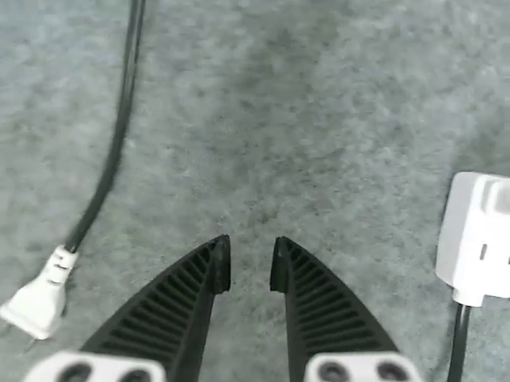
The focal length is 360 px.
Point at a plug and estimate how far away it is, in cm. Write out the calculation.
Location: (473, 247)
Edges: (472, 172), (472, 305)
Size in pixels = 305 − 172 = 133 px
True size ≈ 5.9 cm
Depth = focal length × true size ÷ size in pixels = 360 × 5.9 ÷ 133 = 16.0 cm
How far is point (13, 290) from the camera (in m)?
0.17
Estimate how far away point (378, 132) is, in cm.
16.5
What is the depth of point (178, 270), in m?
0.11
